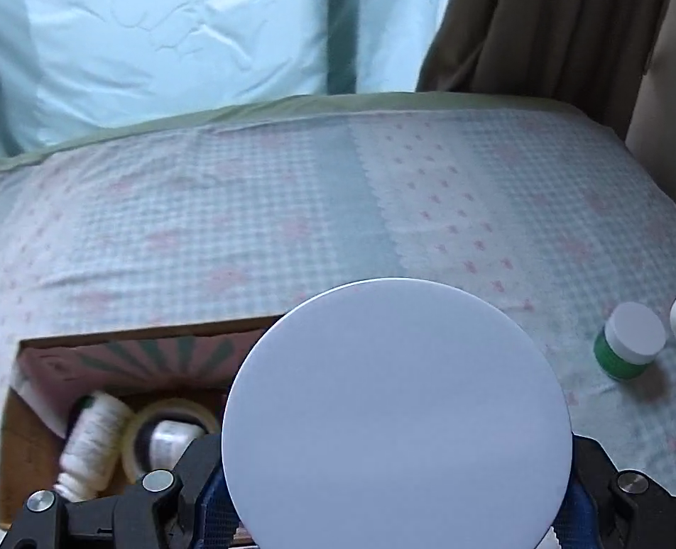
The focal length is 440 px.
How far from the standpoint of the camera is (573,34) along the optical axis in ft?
2.227

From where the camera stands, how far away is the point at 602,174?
626 mm

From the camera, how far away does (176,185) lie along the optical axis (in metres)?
0.608

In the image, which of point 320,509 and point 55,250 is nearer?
point 320,509

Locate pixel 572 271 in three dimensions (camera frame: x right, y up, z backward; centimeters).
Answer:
(28.5, 0.6, -48.1)

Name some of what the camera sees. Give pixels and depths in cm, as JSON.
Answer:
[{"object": "wide white lid", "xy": [398, 446], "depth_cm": 6.7}, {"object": "box", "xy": [42, 375], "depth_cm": 33.4}, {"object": "white bottle", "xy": [92, 439], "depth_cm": 31.8}]

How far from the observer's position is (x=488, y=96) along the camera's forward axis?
0.772 metres

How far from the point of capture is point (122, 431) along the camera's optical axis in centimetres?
33.9

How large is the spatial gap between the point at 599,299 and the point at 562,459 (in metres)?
0.468

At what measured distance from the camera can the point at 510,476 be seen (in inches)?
2.53

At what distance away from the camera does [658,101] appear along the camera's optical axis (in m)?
0.669

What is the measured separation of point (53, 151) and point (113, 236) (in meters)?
0.352

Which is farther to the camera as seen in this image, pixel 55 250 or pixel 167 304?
pixel 55 250

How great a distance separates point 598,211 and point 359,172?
35.7 cm

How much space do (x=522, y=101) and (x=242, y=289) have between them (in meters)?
0.669

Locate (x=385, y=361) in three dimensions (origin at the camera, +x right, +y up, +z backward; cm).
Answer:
(0.8, -1.5, -7.3)

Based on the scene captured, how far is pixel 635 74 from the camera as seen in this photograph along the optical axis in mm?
677

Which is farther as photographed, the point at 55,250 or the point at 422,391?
the point at 55,250
